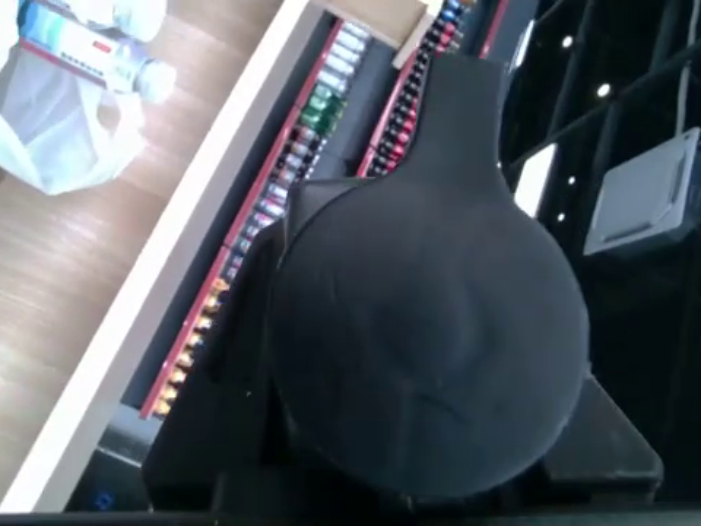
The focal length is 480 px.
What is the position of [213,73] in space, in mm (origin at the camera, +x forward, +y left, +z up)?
(658, 192, 267)

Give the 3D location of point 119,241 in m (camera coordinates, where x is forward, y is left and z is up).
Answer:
(0.565, 0.282, 0.026)

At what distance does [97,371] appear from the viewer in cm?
41.0

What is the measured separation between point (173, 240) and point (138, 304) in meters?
0.07

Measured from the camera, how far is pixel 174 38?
65.0 centimetres

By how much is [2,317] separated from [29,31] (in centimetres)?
30.9

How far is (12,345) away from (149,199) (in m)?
0.23

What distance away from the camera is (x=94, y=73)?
0.43 m

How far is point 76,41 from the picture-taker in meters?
0.41

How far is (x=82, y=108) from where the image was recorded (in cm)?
45.8

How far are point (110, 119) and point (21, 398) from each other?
319mm

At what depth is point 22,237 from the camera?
53.9 centimetres

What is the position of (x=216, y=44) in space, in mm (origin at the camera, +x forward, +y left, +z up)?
(670, 191, 314)

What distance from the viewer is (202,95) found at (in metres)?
0.65

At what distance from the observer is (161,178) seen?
1.962 feet

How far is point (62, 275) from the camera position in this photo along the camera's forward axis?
540 millimetres

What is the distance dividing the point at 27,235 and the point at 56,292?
0.258 ft
